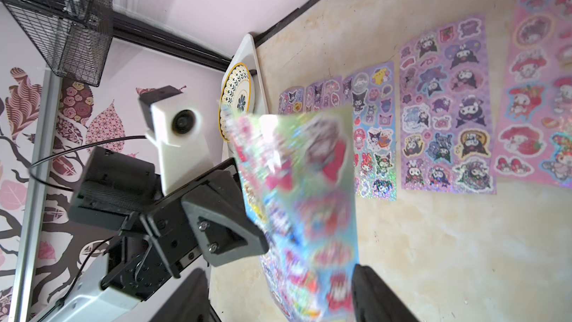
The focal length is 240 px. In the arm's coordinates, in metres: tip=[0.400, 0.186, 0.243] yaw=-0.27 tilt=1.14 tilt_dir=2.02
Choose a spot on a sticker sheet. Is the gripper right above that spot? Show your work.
Sticker sheet: at (445, 98)
Spot straight below the gripper: (348, 269)
Error right in the picture ≈ -0.002 m
Error up in the picture ≈ 0.141 m
Picture right, in the arm's axes = (cos(yaw), sin(yaw)) = (cos(-0.27), sin(-0.27)) = (0.964, -0.267)
Picture up, in the arm's axes = (-sin(yaw), cos(yaw)) = (0.267, 0.964)
Move = error right × picture right + error up × picture up = -0.002 × (0.964, -0.267) + 0.141 × (0.267, 0.964) = (0.036, 0.136) m
Goal = tip + move = (0.400, 0.186) + (0.036, 0.136) = (0.436, 0.322) m
Length of the move = √(0.036² + 0.136²) = 0.141 m
Lined up (within 0.02 m)? 0.141 ≥ 0.02, so no
